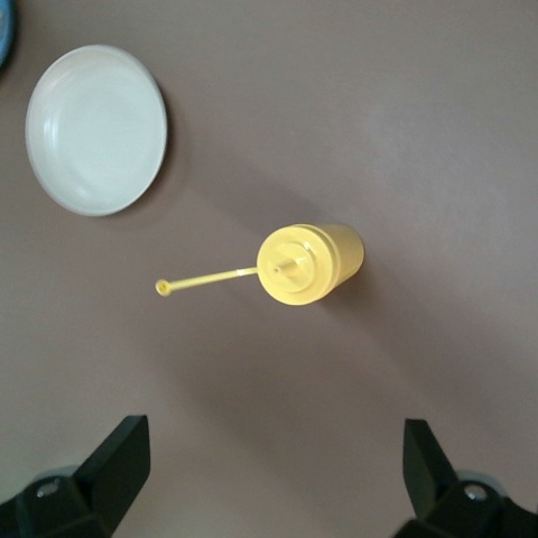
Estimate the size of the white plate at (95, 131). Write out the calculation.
Physical size ≈ 19.9 cm
Edges: (96, 45), (96, 214)
Apparent size = 214 - 45 = 169 px
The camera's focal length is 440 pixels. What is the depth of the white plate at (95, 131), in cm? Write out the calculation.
Distance from the camera = focal length * physical size / apparent size = 440 * 19.9 / 169 = 51.8 cm
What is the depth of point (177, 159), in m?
0.524
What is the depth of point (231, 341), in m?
0.533
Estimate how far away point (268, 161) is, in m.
0.496
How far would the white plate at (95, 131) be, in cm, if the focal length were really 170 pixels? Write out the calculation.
Distance from the camera = focal length * physical size / apparent size = 170 * 19.9 / 169 = 20.0 cm
